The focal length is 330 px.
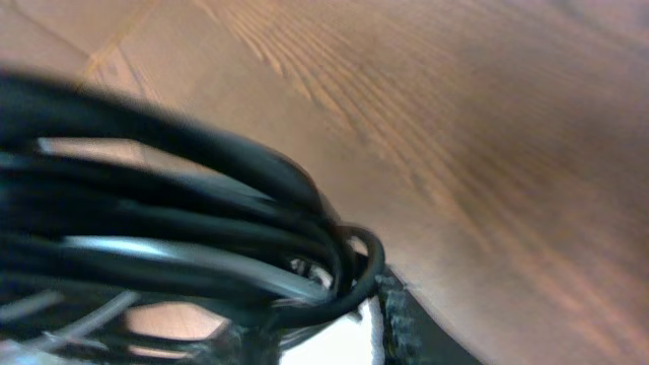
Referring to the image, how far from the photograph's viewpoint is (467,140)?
311mm

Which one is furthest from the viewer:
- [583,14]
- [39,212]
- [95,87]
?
[95,87]

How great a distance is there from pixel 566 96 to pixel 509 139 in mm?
59

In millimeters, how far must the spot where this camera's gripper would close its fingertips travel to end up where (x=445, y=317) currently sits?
216

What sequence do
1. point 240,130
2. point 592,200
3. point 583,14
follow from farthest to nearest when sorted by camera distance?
1. point 240,130
2. point 583,14
3. point 592,200

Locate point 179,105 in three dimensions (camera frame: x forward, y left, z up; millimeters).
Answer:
(551, 238, 126)

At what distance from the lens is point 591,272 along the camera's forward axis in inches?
9.31

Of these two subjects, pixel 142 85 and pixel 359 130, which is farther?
pixel 142 85

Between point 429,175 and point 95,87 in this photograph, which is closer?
point 429,175

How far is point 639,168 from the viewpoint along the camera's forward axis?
0.804ft

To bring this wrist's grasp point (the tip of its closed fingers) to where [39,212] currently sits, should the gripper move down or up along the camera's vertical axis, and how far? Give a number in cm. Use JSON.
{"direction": "up", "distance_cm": 2.7}

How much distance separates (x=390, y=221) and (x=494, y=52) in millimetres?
201

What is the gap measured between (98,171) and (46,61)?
87.5 centimetres

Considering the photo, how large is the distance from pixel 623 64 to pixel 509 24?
0.344ft

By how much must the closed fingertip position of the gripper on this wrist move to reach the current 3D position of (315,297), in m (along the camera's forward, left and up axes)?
(0.003, 0.001, 0.000)

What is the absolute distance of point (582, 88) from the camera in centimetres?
28.1

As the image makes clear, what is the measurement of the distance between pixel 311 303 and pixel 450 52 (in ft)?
1.118

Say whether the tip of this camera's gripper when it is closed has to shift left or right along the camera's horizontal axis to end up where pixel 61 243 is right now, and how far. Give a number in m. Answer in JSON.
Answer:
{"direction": "left", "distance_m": 0.067}

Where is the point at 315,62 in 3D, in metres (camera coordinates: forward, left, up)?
(0.439, 0.007, 0.159)

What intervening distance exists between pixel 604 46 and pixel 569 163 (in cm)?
11.5

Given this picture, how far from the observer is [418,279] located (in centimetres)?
28.8

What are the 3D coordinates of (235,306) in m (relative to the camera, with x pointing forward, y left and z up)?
(0.093, 0.024, -0.036)

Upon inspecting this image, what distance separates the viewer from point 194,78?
56.0 cm

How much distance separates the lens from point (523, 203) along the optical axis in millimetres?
271

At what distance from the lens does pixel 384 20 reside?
1.345 ft

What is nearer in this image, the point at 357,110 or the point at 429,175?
the point at 429,175

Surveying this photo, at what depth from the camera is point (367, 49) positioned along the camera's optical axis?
40.7 centimetres
